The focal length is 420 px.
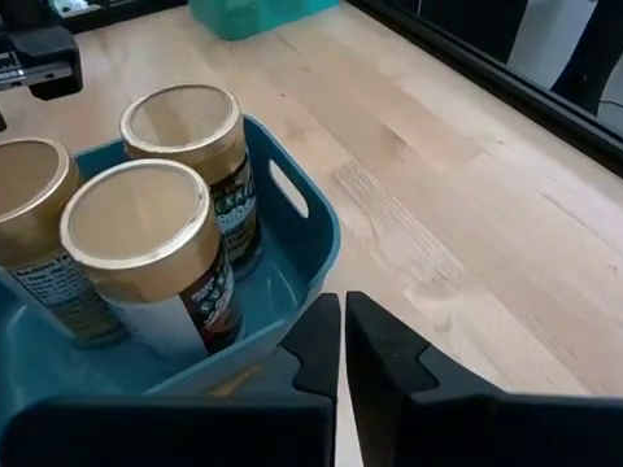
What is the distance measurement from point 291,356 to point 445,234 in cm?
24.8

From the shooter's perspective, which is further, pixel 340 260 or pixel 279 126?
pixel 279 126

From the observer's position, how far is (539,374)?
0.767 feet

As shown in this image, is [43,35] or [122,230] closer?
[122,230]

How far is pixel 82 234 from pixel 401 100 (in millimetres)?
325

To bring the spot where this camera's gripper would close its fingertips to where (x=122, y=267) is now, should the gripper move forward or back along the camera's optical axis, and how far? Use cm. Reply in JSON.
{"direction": "forward", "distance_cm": 3.5}

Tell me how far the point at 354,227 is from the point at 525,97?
206 millimetres

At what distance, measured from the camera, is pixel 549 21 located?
2.20m

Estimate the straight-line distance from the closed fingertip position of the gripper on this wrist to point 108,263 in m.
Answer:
0.09

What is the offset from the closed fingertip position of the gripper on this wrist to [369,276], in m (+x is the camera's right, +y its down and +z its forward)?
(0.030, 0.009, 0.167)

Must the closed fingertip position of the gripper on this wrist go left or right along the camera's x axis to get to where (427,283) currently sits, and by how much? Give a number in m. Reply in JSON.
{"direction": "right", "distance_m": 0.067}

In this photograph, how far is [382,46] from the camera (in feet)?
1.53

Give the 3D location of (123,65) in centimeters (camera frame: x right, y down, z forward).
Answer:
(-20.9, -18.7, 46.1)

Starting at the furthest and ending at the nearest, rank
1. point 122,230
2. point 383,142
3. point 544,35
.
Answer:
point 544,35 > point 383,142 > point 122,230

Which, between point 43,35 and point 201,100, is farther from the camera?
point 43,35

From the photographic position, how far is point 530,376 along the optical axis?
0.764 ft

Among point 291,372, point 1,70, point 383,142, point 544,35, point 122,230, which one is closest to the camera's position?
point 291,372

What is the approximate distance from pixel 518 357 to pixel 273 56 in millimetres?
381

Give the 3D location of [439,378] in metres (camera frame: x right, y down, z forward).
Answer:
(0.019, 0.022, 0.063)

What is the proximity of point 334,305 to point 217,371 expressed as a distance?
97mm

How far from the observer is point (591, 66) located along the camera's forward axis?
1.39 meters

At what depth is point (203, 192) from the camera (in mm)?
162

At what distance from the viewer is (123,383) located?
22.6 centimetres

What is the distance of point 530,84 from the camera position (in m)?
0.38

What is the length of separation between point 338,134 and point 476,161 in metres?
0.12

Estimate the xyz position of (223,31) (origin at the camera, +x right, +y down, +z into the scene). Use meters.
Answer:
(-0.100, -0.230, 0.477)

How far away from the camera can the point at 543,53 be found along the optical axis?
200.6 centimetres
